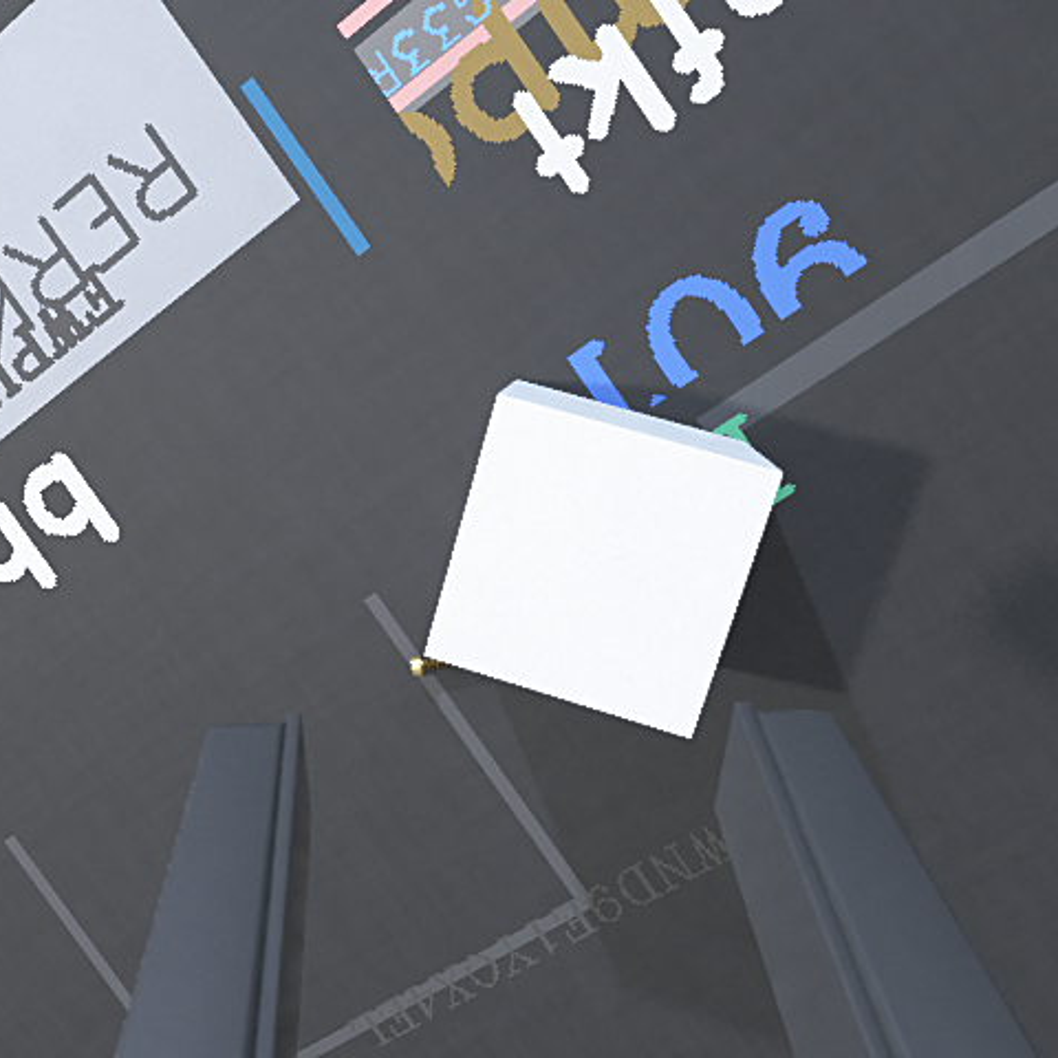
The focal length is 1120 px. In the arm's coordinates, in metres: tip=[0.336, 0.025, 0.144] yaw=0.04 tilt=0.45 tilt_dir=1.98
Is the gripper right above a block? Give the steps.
Block: pixel (602, 556)
Going straight down, the gripper lands at: (551, 557)
Offset right in the image: about 0.009 m
Offset up in the image: about 0.001 m
Image right, in the arm's axes = (cos(yaw), sin(yaw)) = (cos(0.04), sin(0.04)) = (0.999, 0.040)
Image up, in the arm's axes = (-sin(yaw), cos(yaw)) = (-0.040, 0.999)
Move = offset right * image right + offset up * image up = 0.009 * (0.999, 0.040) + 0.001 * (-0.040, 0.999) = (0.009, 0.001) m
Target = tip + move = (0.336, 0.025) + (0.009, 0.001) = (0.345, 0.026) m
Distance to move = sqrt(0.009^2 + 0.001^2) = 0.009 m
Lined up (within 0.02 m)? 0.009 < 0.02, so yes
